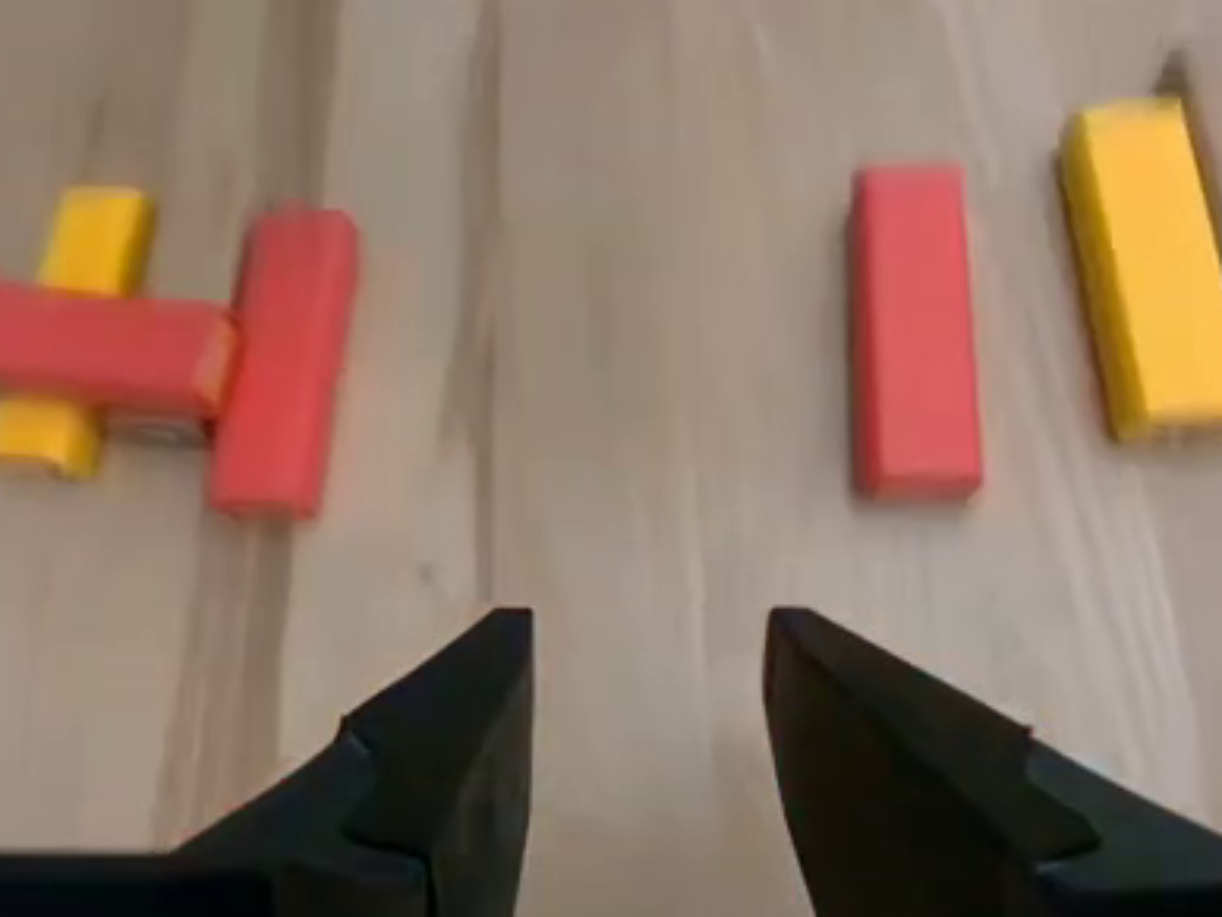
Is the lone red bar at x=914, y=322 narrower than 2 in or not?

Yes.

To get to the lone red bar at x=914, y=322 in this view, which way must the yellow bar at x=1151, y=263 slide, left or right?

Left.

